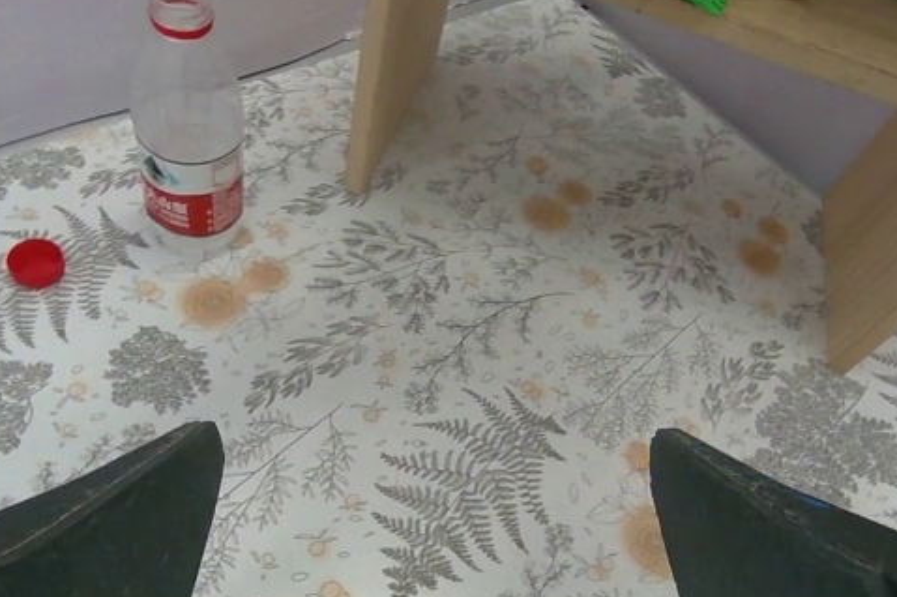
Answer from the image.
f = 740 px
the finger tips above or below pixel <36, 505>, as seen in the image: above
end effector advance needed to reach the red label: 27cm
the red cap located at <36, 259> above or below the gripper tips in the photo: above
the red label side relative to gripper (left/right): left
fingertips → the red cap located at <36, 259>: 40cm
